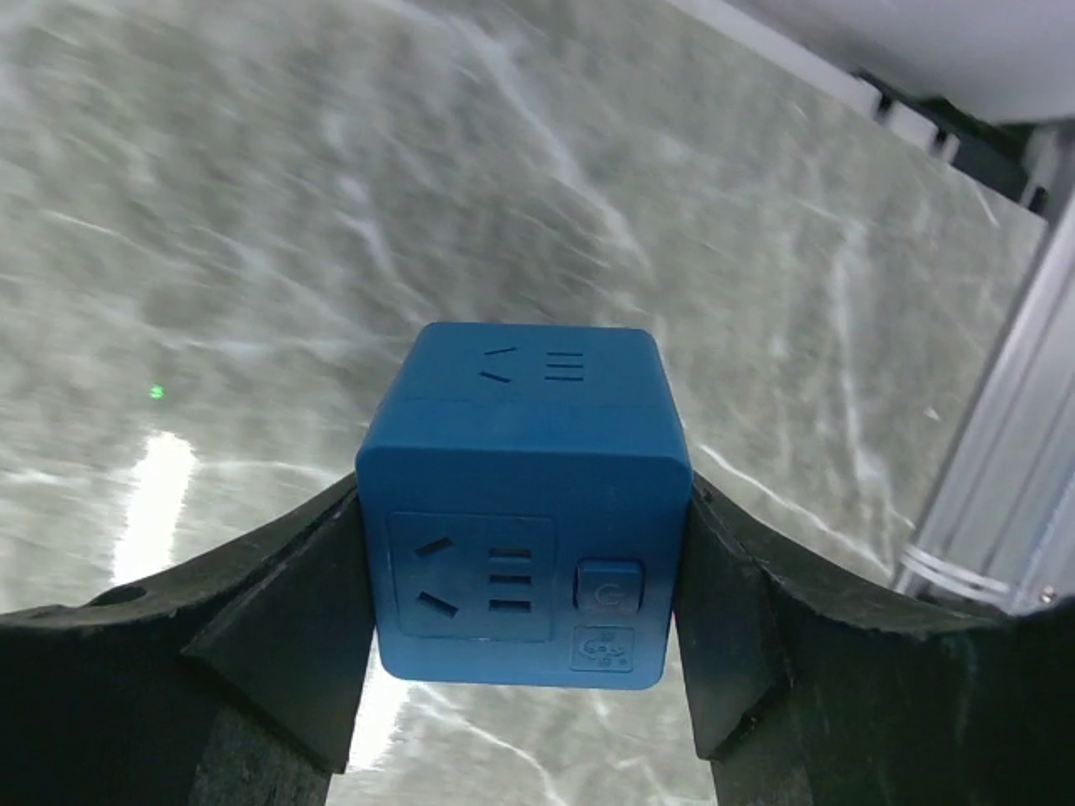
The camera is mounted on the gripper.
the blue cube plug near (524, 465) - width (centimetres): 6
